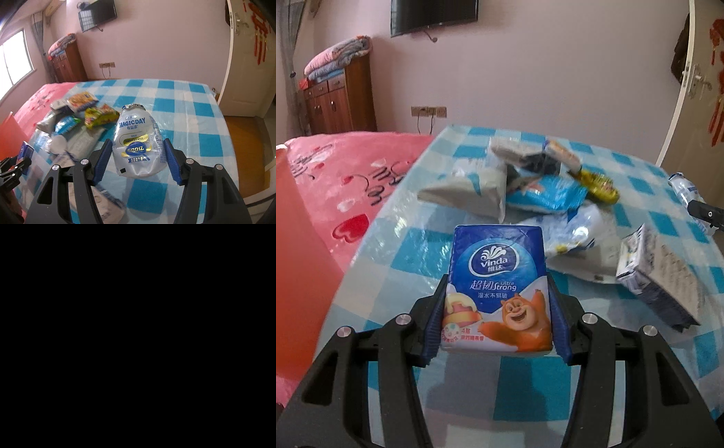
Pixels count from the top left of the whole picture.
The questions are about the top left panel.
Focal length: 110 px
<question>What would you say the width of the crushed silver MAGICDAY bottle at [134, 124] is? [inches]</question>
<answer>2.1</answer>
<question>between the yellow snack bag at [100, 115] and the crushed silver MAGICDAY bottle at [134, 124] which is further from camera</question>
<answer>yellow snack bag</answer>
